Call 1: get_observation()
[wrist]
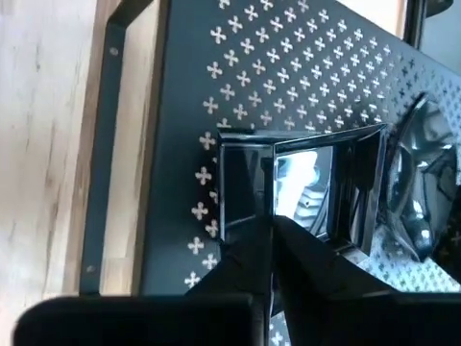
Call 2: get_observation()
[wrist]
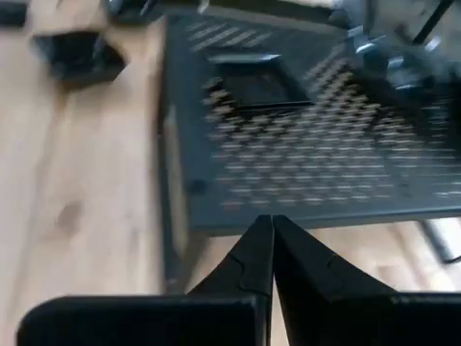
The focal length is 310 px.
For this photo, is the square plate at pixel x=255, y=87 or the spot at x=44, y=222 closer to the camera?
square plate at pixel x=255, y=87

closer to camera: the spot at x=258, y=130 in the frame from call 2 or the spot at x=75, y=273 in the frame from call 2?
spot at x=258, y=130 in the frame from call 2

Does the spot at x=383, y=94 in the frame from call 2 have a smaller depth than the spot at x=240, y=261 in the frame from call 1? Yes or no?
no

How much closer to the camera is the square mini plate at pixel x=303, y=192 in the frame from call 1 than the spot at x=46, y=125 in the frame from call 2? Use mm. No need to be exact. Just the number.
185

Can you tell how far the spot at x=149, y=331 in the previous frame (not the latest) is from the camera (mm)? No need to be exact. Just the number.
36

